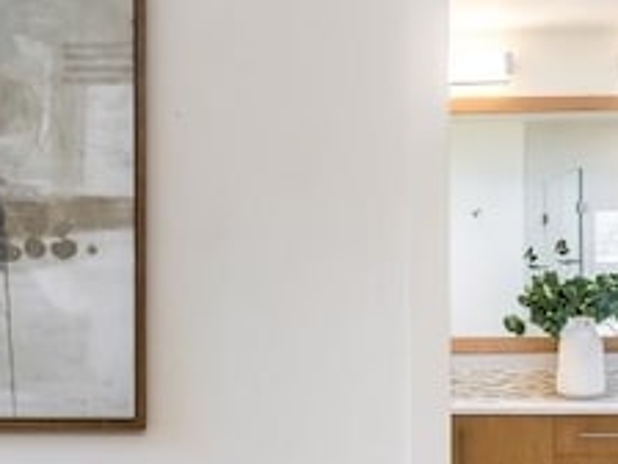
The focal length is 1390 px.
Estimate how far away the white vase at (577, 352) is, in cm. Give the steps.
Edges: (581, 316), (581, 399)
Real span ~ 32.6 cm
Apparent span = 399 - 316 = 83 px
Depth = focal length * real span / apparent span = 1390 * 32.6 / 83 = 546.0 cm
